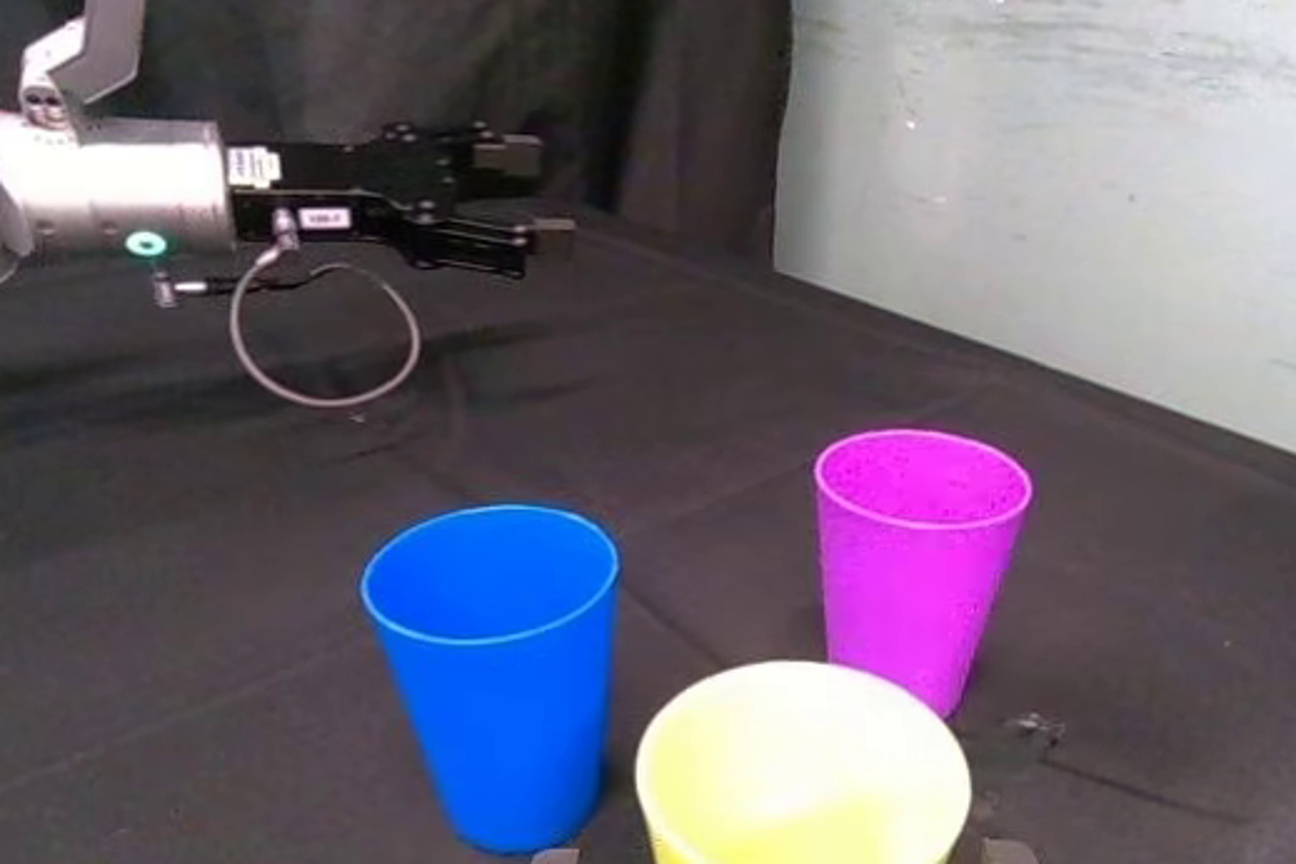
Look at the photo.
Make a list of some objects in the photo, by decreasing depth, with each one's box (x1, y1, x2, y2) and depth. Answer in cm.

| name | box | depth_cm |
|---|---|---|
| blue plastic cup | [362, 504, 619, 854] | 29.0 |
| purple plastic cup | [814, 430, 1034, 717] | 26.6 |

